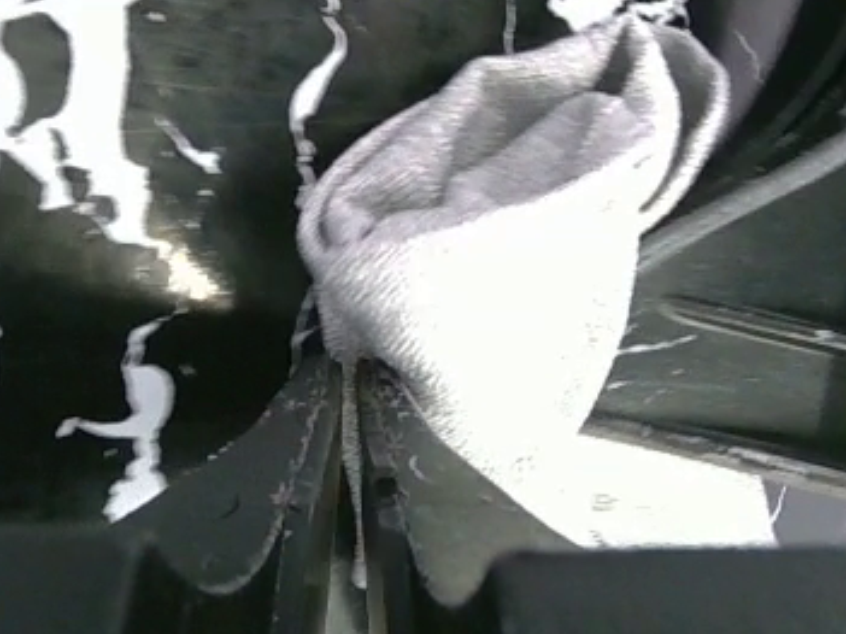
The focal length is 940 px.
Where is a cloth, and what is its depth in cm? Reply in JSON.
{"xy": [473, 235], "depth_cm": 13.5}
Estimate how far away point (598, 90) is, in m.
0.164
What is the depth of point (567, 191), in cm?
13.9
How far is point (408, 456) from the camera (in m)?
0.103
